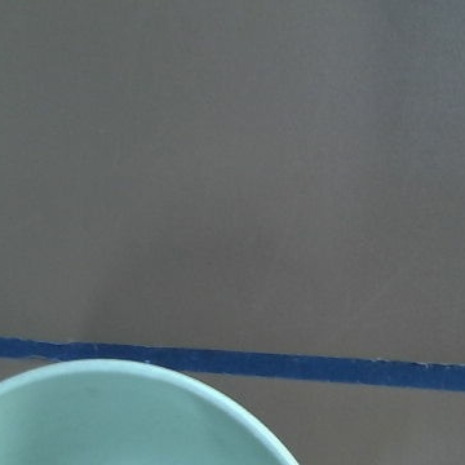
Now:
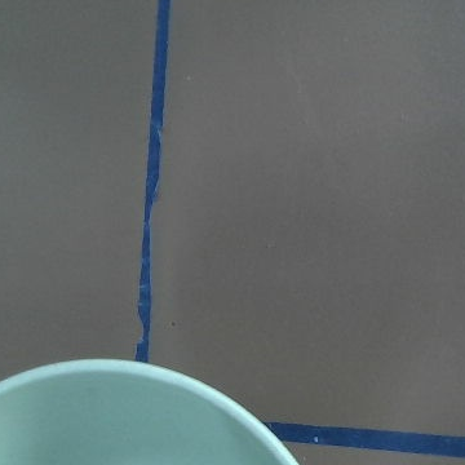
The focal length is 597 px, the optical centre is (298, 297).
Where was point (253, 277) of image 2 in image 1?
[82, 169]
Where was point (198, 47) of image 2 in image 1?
out of view
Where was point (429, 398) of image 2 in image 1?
[277, 311]
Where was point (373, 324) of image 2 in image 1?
[218, 225]
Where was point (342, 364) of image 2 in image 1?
[181, 273]
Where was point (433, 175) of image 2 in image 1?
[292, 45]
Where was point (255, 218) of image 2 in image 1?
[85, 99]
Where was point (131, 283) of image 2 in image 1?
out of view
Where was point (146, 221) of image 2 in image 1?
out of view
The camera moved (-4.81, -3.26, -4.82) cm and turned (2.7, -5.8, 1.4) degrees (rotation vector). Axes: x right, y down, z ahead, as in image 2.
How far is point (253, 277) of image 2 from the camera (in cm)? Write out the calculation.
Match in image 1: (82, 169)
Lens distortion: small
Corrected for the turn = (82, 169) rotated by (-2.7, 5.8, -1.4) degrees = (147, 206)
Parallax in x = 147 - 253 = -106 px
Pixels from centre = 147 - 298 = -151 px
Depth = (focal length * move right - pixels from centre * move ahead) / parallax = (597 * (-4.81) - (-151) * (-4.82)) / (-106) = (-2871.57 - 727.82) / (-106) = -3599.39 / (-106) = 34.0 cm
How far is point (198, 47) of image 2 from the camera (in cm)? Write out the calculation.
Match in image 1: out of view, so can't triangulate
Depth by eye ≈ 36.6 cm
